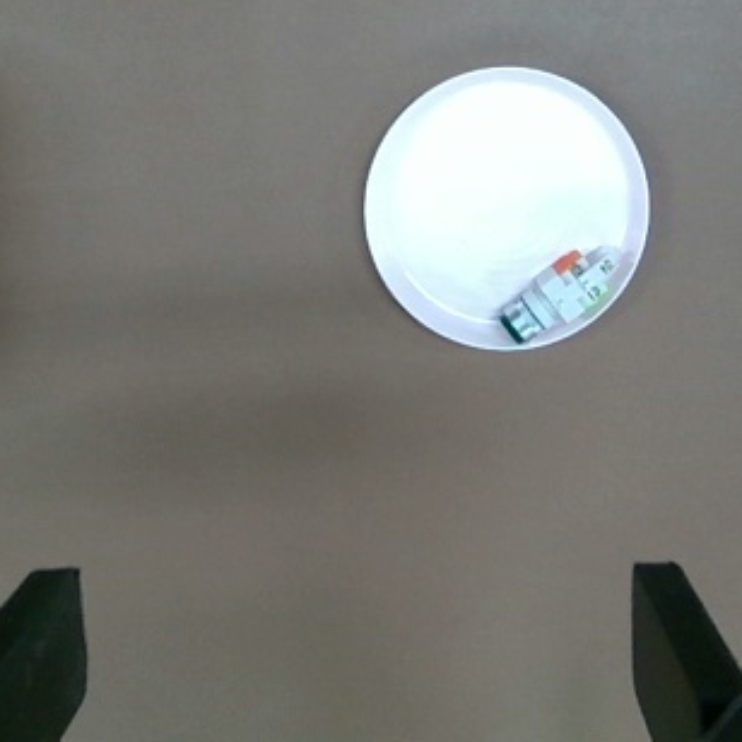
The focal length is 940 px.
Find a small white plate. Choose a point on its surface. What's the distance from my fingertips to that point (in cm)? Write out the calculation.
Where the fingertips would meet: pixel (358, 584), depth ≈ 16.4 cm
Small white plate: pixel (507, 169), depth ≈ 61.7 cm
Ahead = object depth − fingertip depth = 61.7 − 16.4 = 45.3 cm
Right of the fingertips ≈ 6.8 cm
Down from the fingertips ≈ -10.9 cm
Total distance = √(ahead² + right² + down²) = √(45.3² + 6.8² + (-10.9)²) = 47.1 cm
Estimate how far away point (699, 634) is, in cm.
12.3
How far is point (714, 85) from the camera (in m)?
0.609
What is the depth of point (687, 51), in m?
0.607
